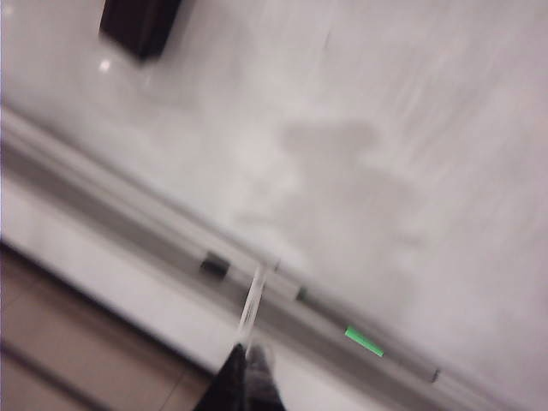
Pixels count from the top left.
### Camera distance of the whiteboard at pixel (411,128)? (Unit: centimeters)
Approximately 31.9 cm.

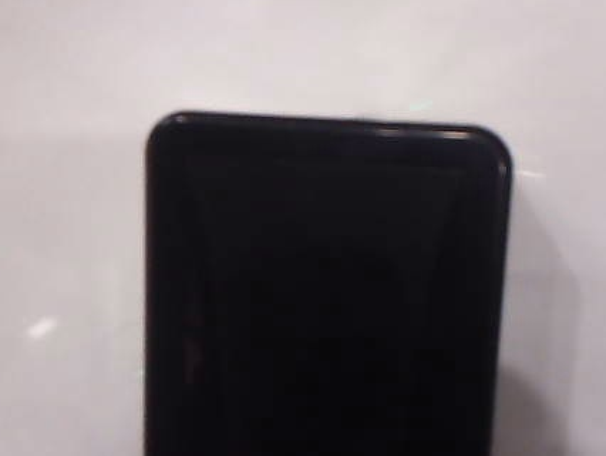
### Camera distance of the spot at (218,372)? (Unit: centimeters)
Approximately 8.9 cm.

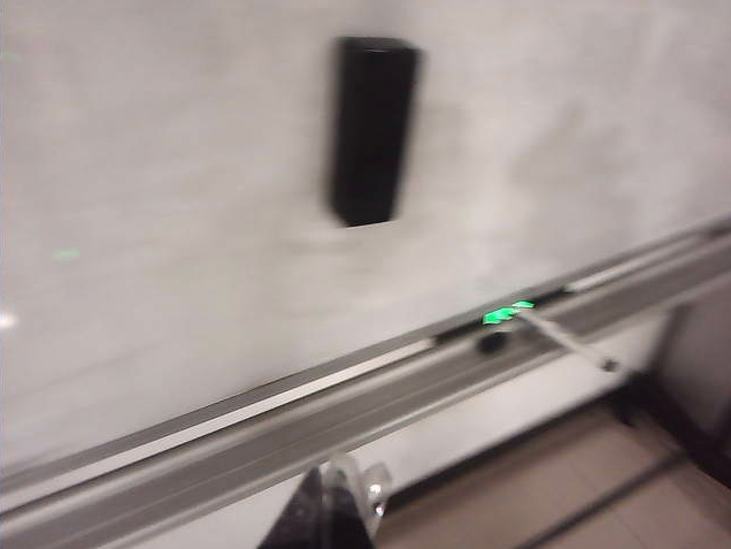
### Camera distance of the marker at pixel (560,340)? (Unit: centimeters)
Approximately 55.9 cm.

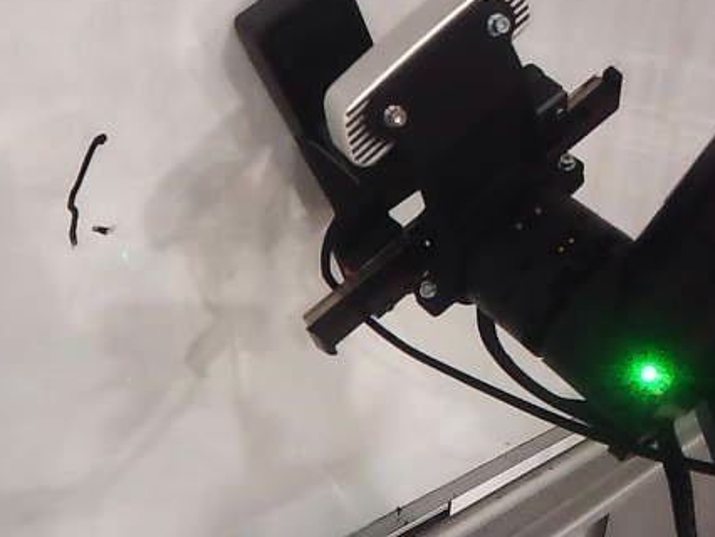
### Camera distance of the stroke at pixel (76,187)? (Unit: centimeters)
Approximately 31.7 cm.

